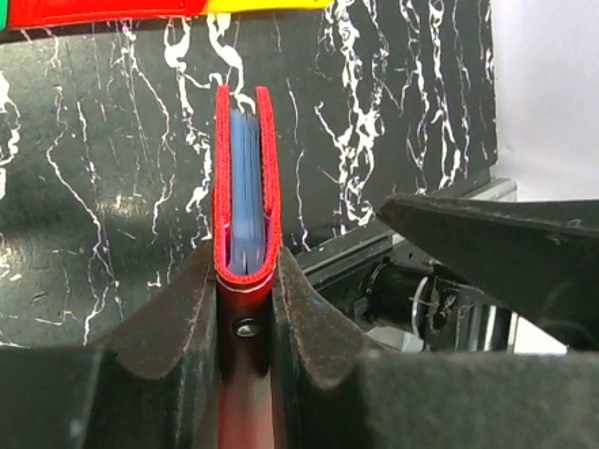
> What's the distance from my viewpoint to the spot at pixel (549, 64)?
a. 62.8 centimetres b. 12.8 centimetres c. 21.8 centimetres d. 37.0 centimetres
a.
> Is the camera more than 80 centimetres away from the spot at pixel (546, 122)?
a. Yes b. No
b.
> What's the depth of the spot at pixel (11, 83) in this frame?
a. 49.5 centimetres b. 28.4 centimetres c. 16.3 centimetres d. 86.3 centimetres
b.
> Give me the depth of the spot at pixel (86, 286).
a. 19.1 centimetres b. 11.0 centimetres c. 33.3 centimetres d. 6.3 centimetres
c.
